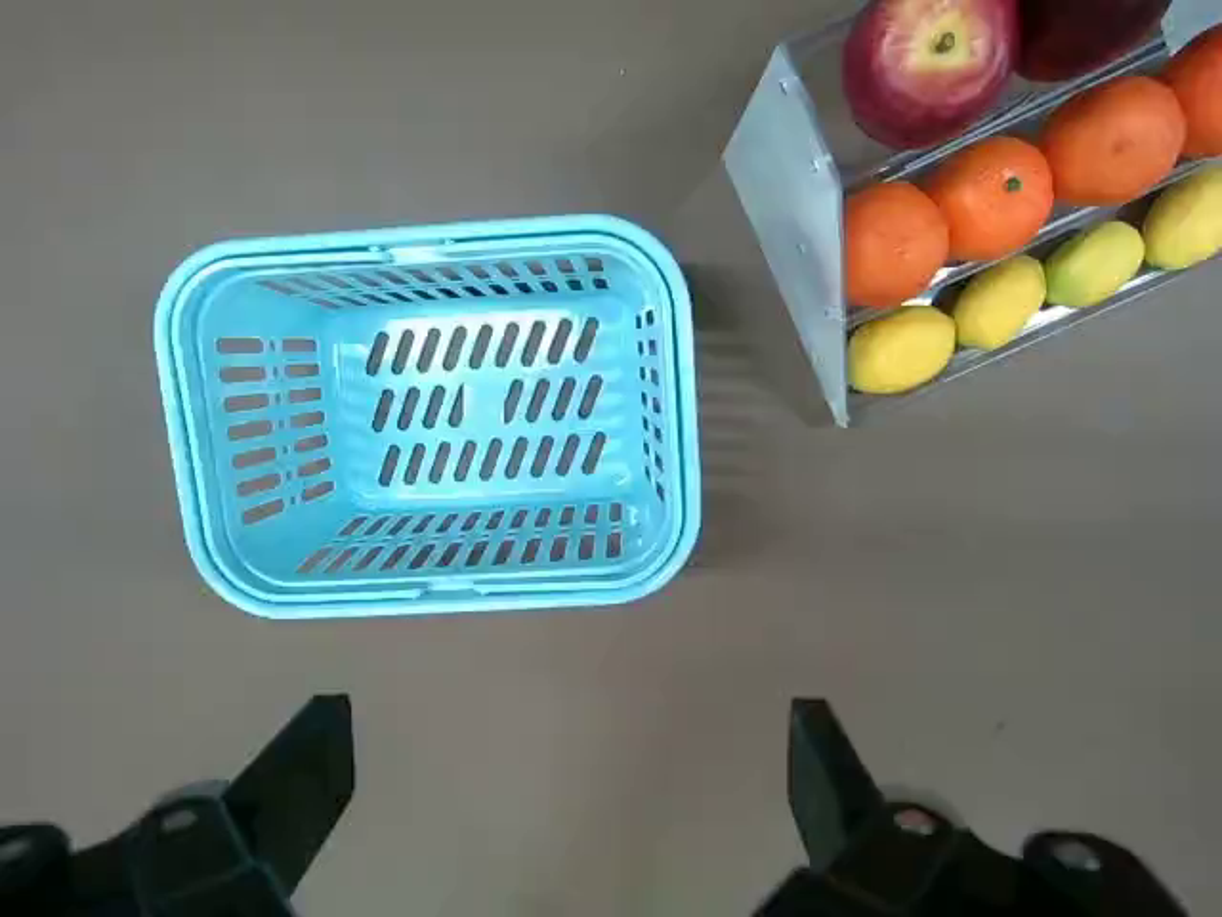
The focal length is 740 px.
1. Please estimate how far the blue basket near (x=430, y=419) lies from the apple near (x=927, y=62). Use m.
0.439 metres
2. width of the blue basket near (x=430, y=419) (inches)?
12.5 inches
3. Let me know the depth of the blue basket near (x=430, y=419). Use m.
0.625 metres
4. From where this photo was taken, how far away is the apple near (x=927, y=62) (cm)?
33.7 centimetres
